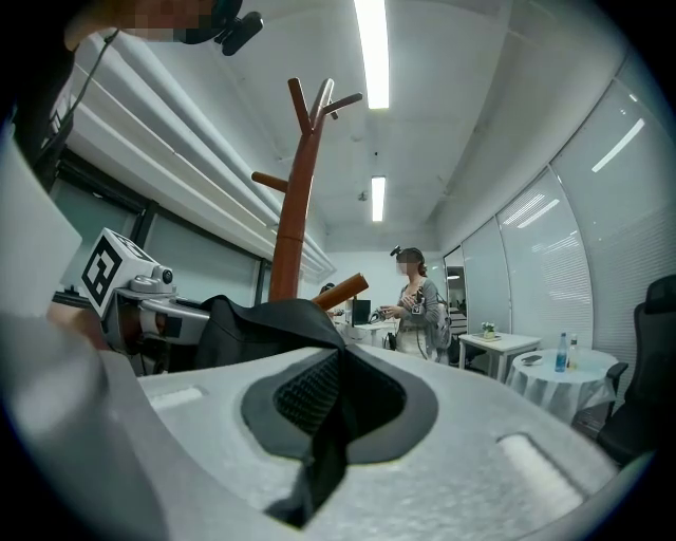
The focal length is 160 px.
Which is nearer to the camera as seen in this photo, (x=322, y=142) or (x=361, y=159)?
(x=322, y=142)

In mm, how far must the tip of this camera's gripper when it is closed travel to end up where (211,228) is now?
1946

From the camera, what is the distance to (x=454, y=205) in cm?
289.7

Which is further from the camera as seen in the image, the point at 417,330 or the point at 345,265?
the point at 345,265

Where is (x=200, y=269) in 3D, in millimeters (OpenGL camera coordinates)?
(-1575, -34, -1439)

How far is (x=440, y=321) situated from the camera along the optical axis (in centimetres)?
107.7

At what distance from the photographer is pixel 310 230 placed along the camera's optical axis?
355.6cm

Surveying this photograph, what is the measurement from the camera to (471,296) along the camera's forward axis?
2417mm

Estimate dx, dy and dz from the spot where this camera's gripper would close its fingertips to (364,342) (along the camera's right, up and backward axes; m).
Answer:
(0.523, -1.578, -3.095)

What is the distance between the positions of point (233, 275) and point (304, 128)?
226.5cm

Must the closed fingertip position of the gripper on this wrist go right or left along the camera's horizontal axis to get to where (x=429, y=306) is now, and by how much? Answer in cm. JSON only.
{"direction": "right", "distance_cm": 68.7}

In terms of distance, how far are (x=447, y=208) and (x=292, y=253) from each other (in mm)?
4265

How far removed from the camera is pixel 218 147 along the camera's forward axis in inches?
28.64

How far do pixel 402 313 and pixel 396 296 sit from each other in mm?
2807

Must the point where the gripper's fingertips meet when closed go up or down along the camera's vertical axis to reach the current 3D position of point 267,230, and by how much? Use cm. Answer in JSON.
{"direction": "up", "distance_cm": 55.4}

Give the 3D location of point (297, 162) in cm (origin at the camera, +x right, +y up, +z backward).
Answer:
(-6.5, 15.7, -20.9)

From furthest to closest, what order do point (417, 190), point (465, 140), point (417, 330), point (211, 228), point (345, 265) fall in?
1. point (345, 265)
2. point (417, 190)
3. point (465, 140)
4. point (211, 228)
5. point (417, 330)

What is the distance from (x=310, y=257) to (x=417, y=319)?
2435 millimetres

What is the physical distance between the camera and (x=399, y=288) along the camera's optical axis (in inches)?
151.47

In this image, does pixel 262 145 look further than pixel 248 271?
No

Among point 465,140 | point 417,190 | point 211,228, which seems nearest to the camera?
point 211,228

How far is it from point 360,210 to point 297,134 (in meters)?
2.239

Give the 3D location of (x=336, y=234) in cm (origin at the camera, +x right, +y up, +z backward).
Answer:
(-13.1, 96.0, -455.7)

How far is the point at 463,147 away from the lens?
5.816ft

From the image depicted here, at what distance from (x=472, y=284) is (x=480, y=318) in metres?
0.626

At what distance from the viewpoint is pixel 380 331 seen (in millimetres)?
3558

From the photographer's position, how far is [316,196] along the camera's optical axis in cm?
319.7
